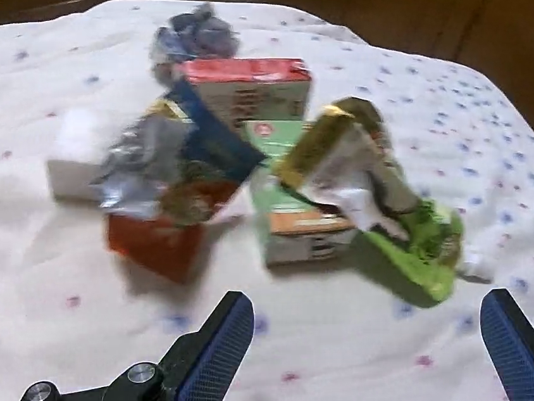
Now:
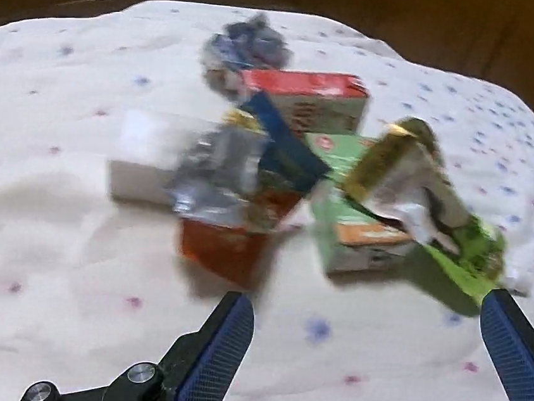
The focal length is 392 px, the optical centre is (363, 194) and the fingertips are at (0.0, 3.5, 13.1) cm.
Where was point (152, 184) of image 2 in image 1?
[85, 181]
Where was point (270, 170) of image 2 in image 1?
[197, 159]
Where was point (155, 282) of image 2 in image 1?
[95, 280]
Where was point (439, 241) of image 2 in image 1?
[384, 226]
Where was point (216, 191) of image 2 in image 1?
[148, 184]
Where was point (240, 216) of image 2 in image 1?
[162, 209]
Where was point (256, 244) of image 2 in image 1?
[191, 237]
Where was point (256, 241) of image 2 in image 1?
[191, 234]
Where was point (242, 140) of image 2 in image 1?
[170, 130]
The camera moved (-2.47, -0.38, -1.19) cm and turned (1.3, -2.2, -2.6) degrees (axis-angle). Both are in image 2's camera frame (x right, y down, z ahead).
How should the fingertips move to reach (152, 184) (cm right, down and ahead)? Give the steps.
Same point in image 1: (85, 181)
Lens distortion: too large to triangulate
Estimated depth ≈ 18.6 cm
Right of the camera ≈ -11.2 cm
Down from the camera ≈ -0.5 cm
Offset = (right, down, depth) − fingertips = (-11.2, -0.5, 18.6) − (0.0, 3.5, 13.1) = (-11.2, -4.0, 5.5) cm
Between the fingers? no
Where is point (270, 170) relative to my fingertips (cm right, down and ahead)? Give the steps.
Same point in image 1: (197, 159)
Lens distortion: too large to triangulate
Estimated depth ≈ 18.8 cm
Right of the camera = (x − centre x) × depth / focal length = (270 − 363) × 18.8 / 392 = -4.5 cm
Down from the camera = (y − centre y) × depth / focal length = (170 − 194) × 18.8 / 392 = -1.2 cm
Offset = (right, down, depth) − fingertips = (-4.5, -1.2, 18.8) − (0.0, 3.5, 13.1) = (-4.5, -4.7, 5.7) cm
Between the fingers? no
